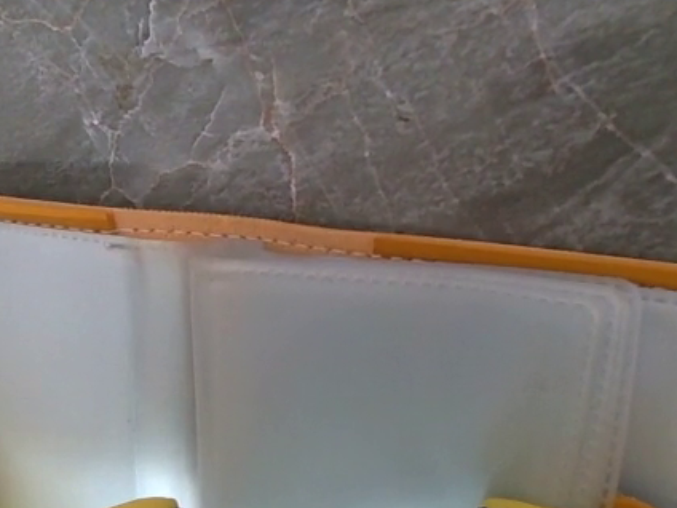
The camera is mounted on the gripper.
**Which has the larger distance to the camera, the spot at pixel (115, 198) or the spot at pixel (511, 433)?**
the spot at pixel (115, 198)

**How long would a straight line from the spot at pixel (115, 198) to the spot at pixel (633, 387) be?**
86 millimeters

**Given 200 millimeters, is the spot at pixel (645, 157) nearer the camera than that? (yes/no)**
yes

**Please tell me the depth of the spot at pixel (613, 352) as seen from the camera.**
77 millimeters

